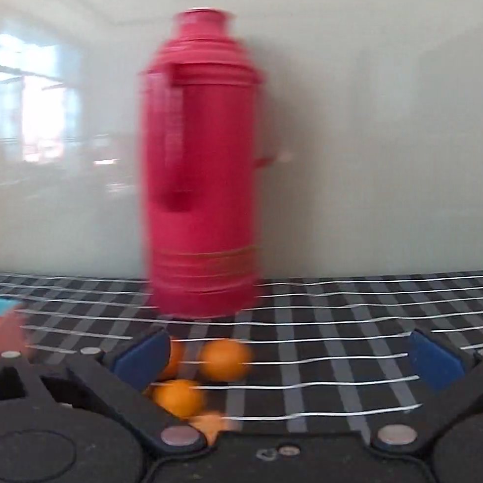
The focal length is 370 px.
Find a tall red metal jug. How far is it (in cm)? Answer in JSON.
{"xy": [201, 78], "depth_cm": 33.7}
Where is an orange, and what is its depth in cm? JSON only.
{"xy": [226, 359], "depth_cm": 28.0}
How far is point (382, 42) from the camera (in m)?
0.481
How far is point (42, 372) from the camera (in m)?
0.072
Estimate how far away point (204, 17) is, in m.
0.354
